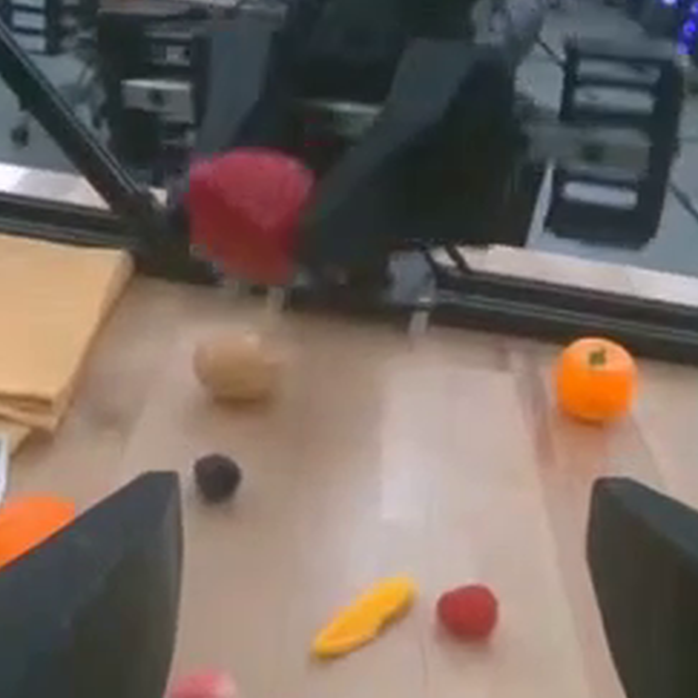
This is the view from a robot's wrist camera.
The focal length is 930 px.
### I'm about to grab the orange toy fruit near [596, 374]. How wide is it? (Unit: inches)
Roughly 2.0 in.

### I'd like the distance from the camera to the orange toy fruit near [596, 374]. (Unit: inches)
Roughly 23.1 in.

